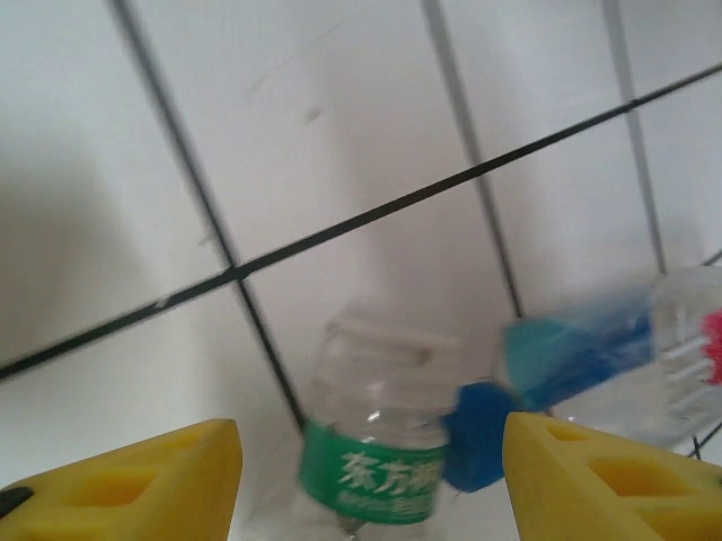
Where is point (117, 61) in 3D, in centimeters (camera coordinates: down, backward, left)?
(-5.7, -11.7, 6.4)

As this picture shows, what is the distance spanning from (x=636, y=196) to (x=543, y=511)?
0.636 ft

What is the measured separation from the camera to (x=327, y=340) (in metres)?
0.149

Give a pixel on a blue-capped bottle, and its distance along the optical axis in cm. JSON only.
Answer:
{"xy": [598, 361], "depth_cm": 14.8}

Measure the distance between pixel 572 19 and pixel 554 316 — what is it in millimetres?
128

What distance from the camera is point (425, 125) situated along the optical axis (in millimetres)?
161

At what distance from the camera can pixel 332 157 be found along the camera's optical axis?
0.478ft

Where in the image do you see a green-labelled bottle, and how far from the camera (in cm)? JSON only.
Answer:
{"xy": [367, 451], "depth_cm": 11.3}

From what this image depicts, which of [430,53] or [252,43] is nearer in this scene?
[252,43]

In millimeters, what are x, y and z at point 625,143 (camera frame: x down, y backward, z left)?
(-63, -211, -127)

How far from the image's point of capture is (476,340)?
0.177 m

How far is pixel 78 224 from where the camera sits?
115mm

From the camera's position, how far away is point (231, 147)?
0.131 meters

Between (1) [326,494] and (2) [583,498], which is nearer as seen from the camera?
(2) [583,498]

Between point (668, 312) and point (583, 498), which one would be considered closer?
point (583, 498)

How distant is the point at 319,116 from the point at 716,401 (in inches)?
6.65

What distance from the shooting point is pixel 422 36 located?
0.158 m

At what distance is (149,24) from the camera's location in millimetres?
120

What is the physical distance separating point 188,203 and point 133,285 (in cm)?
2.7
